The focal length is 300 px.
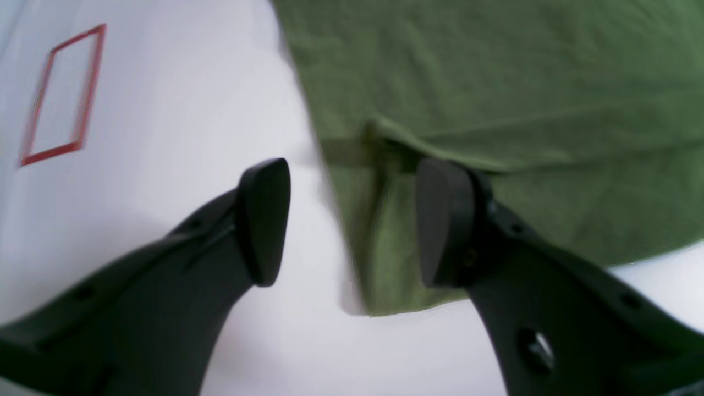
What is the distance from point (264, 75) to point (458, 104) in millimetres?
175

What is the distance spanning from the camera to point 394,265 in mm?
200

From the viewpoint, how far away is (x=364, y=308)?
0.196 metres

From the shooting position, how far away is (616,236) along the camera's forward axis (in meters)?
0.176

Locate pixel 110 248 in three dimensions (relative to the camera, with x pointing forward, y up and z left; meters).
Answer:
(0.254, -0.041, 0.213)

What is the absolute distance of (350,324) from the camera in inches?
7.68

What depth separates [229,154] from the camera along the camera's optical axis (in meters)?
0.258

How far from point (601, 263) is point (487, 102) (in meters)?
0.127

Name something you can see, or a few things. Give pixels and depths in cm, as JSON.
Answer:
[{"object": "T-shirt", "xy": [495, 82], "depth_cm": 22.1}]

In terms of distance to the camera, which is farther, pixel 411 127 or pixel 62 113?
pixel 62 113

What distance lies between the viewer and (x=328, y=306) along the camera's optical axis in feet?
0.662

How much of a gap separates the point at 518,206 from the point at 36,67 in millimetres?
551

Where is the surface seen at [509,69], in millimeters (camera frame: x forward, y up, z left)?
(221, 98, -112)

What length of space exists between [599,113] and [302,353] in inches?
10.07

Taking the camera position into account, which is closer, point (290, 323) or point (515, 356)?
point (515, 356)

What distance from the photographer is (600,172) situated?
0.189m

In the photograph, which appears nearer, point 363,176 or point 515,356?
point 515,356

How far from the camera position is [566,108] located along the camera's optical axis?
204 millimetres
